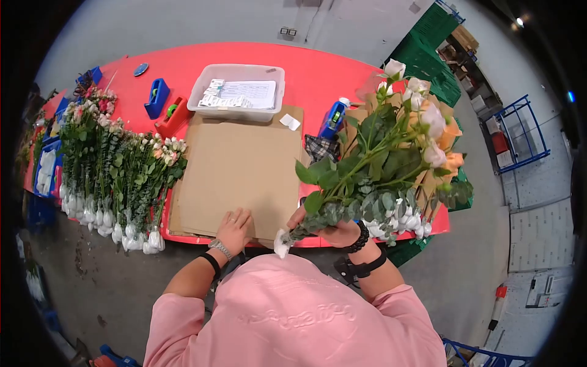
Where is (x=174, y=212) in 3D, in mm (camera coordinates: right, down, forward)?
(-507, 82, 642)

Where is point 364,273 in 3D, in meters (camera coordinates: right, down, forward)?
(0.147, 0.186, 0.381)

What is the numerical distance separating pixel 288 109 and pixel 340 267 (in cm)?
73.4

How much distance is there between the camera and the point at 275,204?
667 millimetres

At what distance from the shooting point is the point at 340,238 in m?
0.347

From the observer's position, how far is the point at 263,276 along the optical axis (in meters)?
0.347

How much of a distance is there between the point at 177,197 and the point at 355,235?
2.208 ft

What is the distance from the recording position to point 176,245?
4.082 feet

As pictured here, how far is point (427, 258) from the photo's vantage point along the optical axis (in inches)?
68.98

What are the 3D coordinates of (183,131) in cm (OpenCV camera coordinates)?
(-55.1, -28.6, 74.0)

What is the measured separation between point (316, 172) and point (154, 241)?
68.1 centimetres

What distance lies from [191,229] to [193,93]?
575mm

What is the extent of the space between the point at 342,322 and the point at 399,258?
1.623m

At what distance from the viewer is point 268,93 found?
797 millimetres

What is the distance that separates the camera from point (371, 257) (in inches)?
14.84

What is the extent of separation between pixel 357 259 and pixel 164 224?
2.421ft

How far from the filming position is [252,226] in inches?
23.88

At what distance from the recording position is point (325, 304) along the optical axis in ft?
0.855
